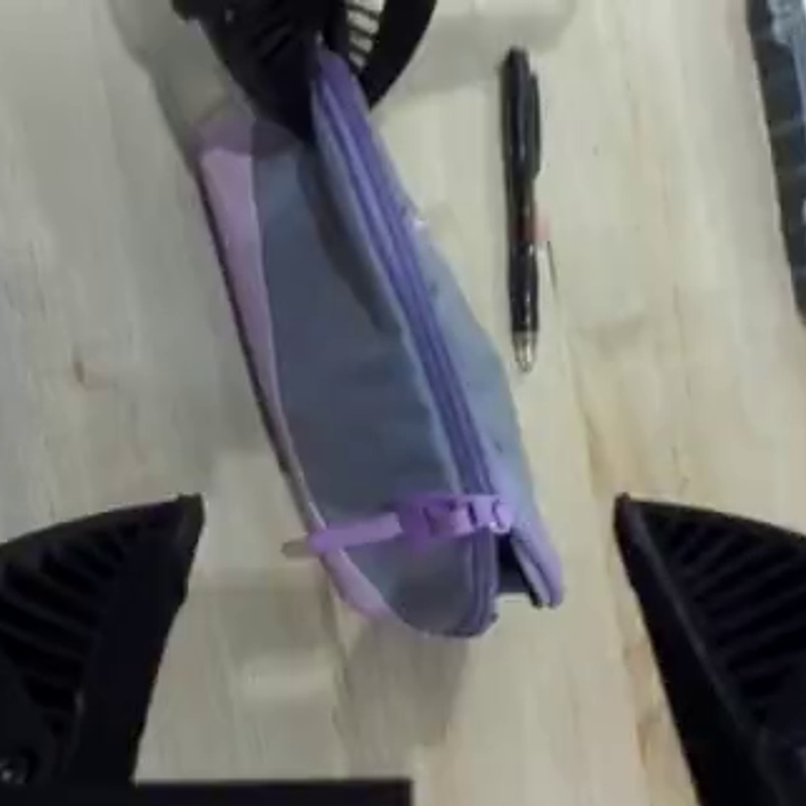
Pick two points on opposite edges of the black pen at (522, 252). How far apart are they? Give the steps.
Actual span ≈ 14.1 cm
Endpoints: (522, 51), (522, 367)
Apparent span = 367 − 51 = 316 px
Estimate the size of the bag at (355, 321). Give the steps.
Actual span ≈ 18.0 cm
Endpoints: (305, 144), (445, 634)
Apparent span = √((445 − 305)² + (634 − 144)²) = 510 px
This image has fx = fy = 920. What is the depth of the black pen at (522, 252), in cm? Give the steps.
Depth = focal length × actual span ÷ apparent span = 920 × 14.1 ÷ 316 = 41.1 cm
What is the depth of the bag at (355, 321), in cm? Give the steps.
Depth = focal length × actual span ÷ apparent span = 920 × 18.0 ÷ 510 = 32.5 cm
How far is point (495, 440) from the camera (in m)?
0.30
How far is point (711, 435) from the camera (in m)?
0.45
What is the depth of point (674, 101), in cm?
44.8
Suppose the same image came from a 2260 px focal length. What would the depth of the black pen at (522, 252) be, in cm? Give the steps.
Depth = focal length × actual span ÷ apparent span = 2260 × 14.1 ÷ 316 = 100.8 cm
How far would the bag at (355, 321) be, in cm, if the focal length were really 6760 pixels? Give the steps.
Depth = focal length × actual span ÷ apparent span = 6760 × 18.0 ÷ 510 = 238.6 cm
